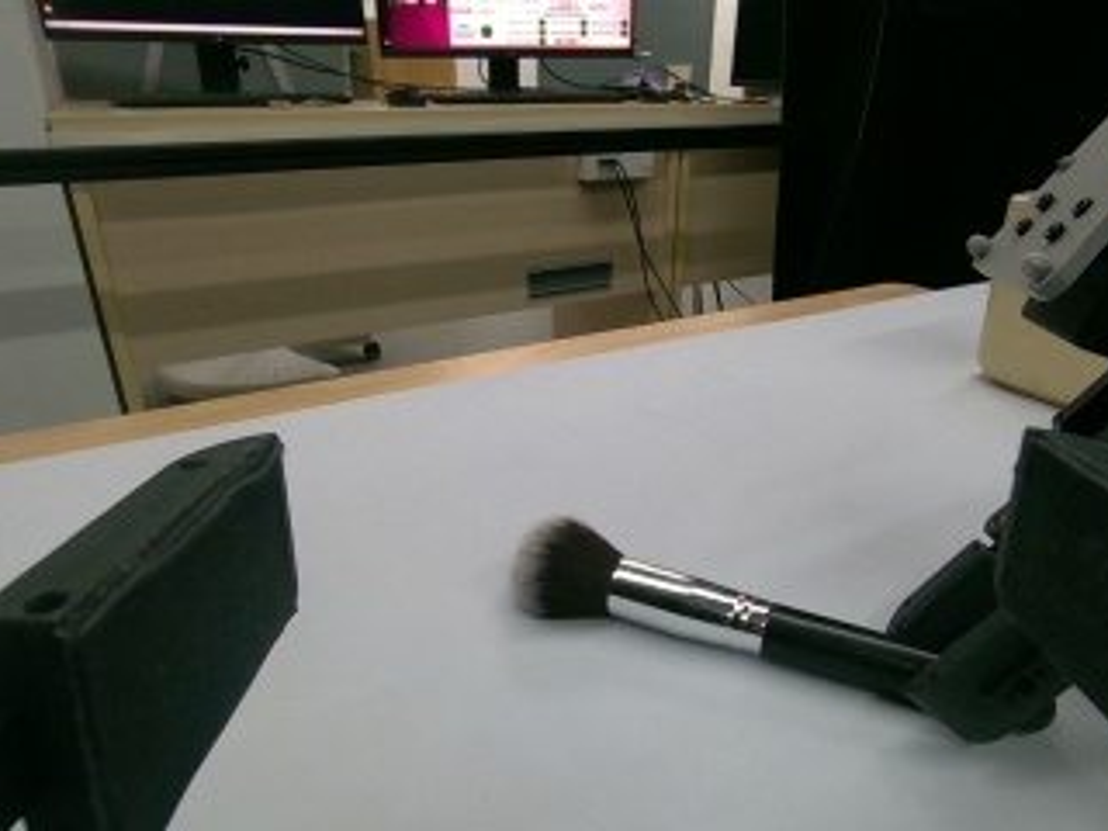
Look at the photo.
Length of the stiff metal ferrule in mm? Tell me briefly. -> Roughly 50 mm at its longest.
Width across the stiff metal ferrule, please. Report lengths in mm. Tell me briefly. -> About 19 mm across.
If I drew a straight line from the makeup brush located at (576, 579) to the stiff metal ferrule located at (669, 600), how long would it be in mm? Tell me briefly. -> I'd say 31 mm.
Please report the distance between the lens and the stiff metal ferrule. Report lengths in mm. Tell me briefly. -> About 244 mm from the camera.
